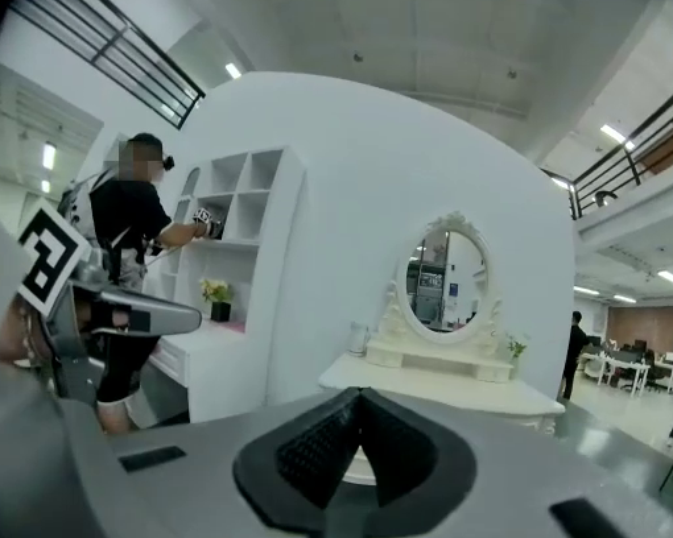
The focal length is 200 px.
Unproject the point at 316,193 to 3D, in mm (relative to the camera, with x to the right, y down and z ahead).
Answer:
(-139, -502, 1288)

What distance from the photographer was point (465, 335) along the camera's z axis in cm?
85.7

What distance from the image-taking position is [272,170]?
1282mm

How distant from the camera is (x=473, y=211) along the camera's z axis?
0.994 m

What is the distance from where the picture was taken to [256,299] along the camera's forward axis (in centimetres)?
102.8

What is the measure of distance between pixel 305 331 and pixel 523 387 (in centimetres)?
121.3

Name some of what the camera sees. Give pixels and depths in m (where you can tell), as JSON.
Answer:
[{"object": "table", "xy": [457, 385], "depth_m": 0.648}, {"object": "person", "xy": [133, 222]}]

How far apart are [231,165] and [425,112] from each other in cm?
147.5

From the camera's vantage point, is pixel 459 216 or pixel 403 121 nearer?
pixel 459 216

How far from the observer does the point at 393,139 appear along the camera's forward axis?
3.988 feet

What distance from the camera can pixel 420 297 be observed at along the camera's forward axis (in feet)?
3.281

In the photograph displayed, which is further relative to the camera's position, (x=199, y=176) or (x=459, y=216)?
(x=199, y=176)

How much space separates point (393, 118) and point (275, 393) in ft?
6.813

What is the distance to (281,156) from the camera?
112.0 centimetres

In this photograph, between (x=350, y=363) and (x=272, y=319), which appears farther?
(x=272, y=319)

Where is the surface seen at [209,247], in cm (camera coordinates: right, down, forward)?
(-91.9, -17.1, 133.2)

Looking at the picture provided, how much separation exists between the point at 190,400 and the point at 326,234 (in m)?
1.088

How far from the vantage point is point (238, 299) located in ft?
4.082
